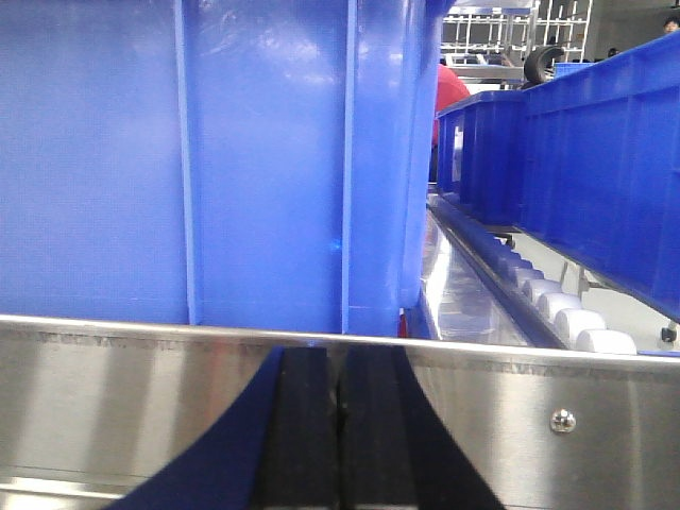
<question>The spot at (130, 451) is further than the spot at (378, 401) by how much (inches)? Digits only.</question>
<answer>5.7</answer>
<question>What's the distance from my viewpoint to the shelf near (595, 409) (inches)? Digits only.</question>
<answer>8.5</answer>
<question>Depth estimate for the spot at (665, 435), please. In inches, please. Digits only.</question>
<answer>8.3</answer>
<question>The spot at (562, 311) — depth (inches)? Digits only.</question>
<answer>11.3</answer>
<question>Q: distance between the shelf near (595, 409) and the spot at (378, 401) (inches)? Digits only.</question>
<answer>6.6</answer>
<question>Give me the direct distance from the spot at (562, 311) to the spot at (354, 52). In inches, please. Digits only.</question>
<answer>7.2</answer>
